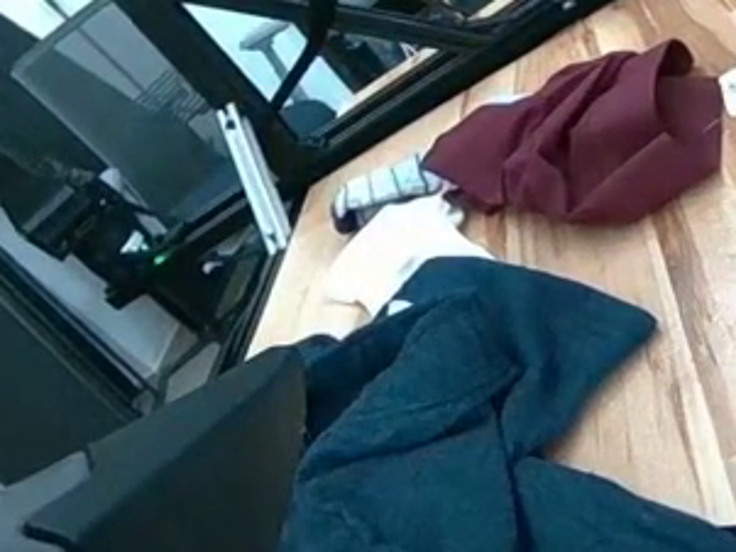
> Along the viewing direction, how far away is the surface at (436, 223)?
20.5 in
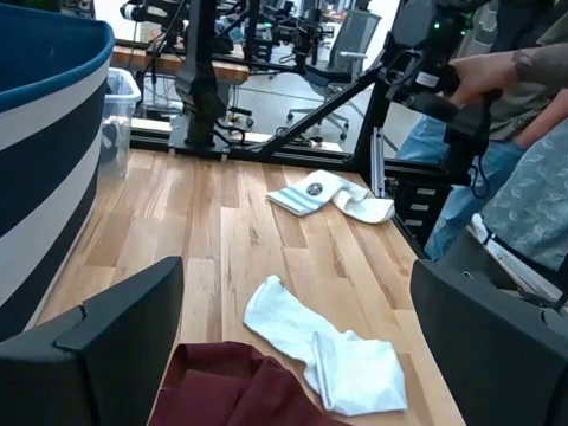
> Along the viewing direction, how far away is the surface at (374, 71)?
32.4 in
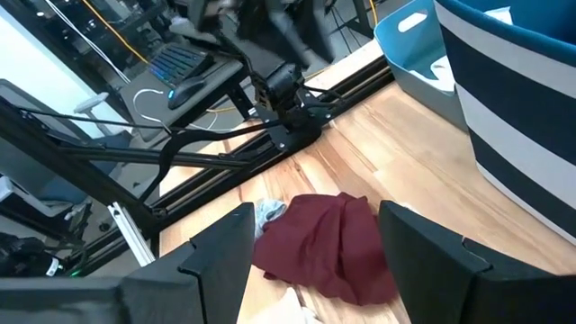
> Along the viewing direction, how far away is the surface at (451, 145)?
16.7 in
